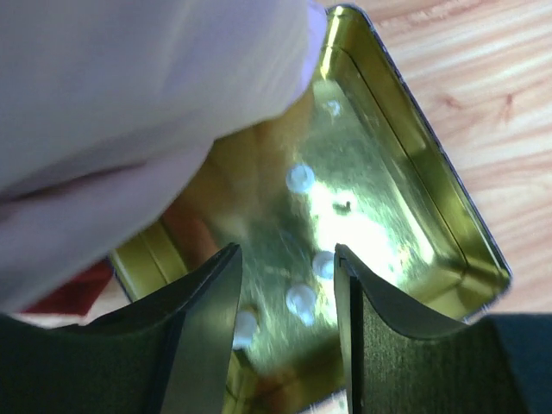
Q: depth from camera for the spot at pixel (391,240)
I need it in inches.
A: 9.0 in
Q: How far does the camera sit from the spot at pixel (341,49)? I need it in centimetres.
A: 23.0 cm
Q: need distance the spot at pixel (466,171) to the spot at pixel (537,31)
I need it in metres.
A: 0.104 m
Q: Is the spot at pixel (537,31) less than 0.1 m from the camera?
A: no
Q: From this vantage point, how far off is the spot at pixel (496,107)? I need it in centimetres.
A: 22.8 cm
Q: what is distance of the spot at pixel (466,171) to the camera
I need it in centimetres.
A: 22.8 cm
